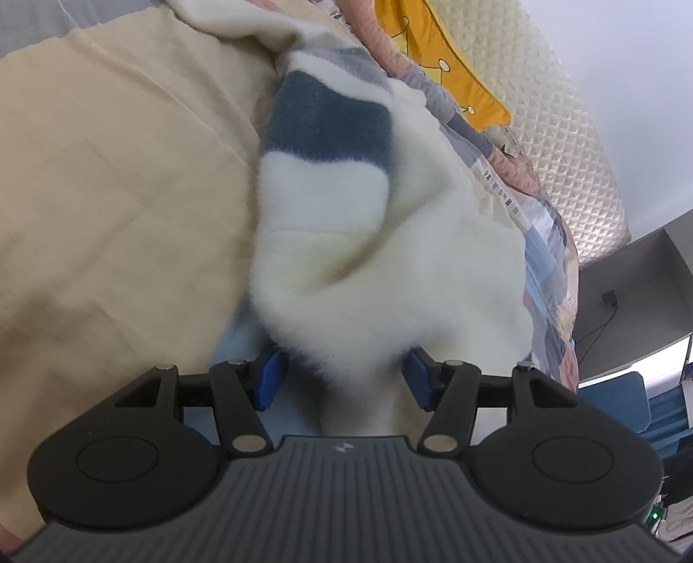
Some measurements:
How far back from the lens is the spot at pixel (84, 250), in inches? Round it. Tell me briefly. The spot at pixel (84, 250) sits 5in from the camera.
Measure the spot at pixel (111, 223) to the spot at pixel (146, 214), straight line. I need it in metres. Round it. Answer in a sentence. The vector from the spot at pixel (111, 223) to the spot at pixel (146, 214) has a length of 0.02m.
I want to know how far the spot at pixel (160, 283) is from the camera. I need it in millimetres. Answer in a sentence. The spot at pixel (160, 283) lies at roughly 143mm from the camera.
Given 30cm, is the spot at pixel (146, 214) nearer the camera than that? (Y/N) Y
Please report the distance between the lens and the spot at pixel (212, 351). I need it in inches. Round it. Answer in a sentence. The camera sees the spot at pixel (212, 351) at a depth of 6in.
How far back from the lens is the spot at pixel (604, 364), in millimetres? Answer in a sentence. Along the camera's viewing axis, the spot at pixel (604, 364) is 1324mm out.
